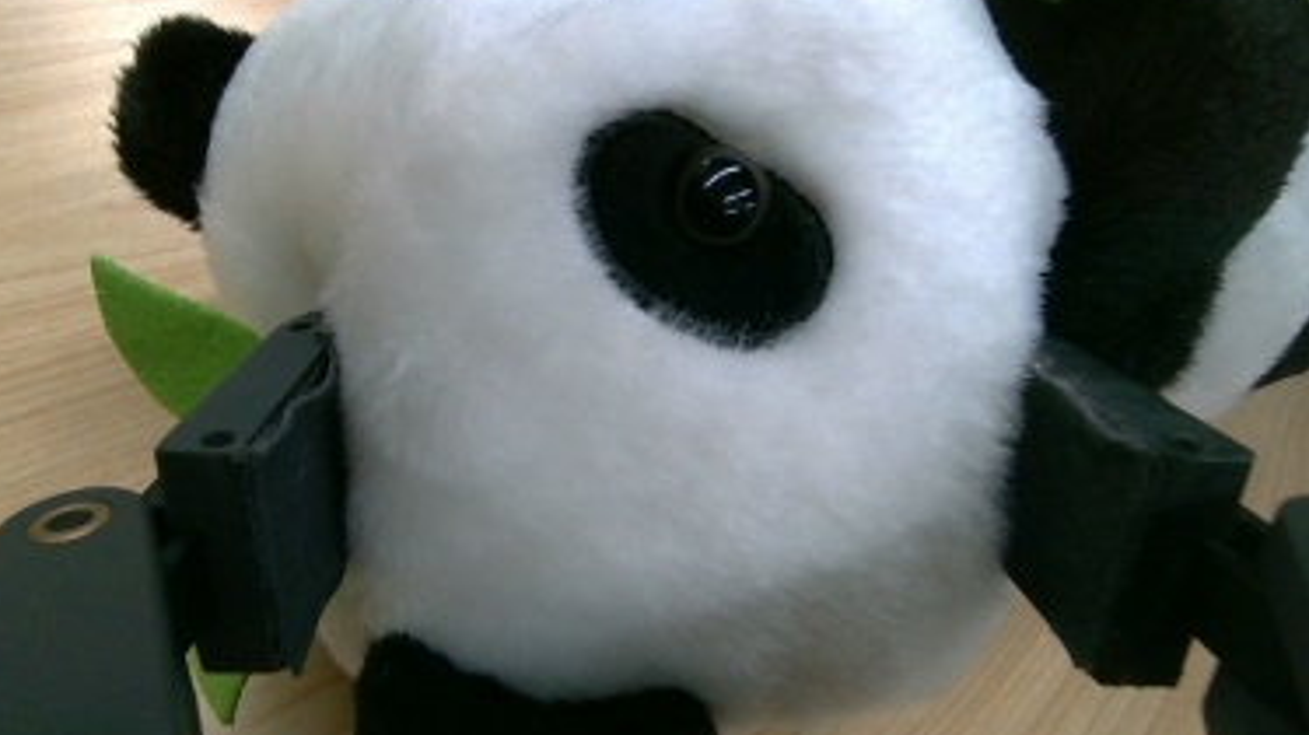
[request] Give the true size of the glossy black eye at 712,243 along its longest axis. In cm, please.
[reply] Approx. 2.6cm
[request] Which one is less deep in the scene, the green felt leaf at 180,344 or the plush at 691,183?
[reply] The plush
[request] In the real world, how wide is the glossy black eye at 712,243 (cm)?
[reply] Approx. 1.7cm
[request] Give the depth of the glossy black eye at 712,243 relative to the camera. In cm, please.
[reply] Approx. 7.2cm
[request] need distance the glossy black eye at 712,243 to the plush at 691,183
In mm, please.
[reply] Approx. 6mm
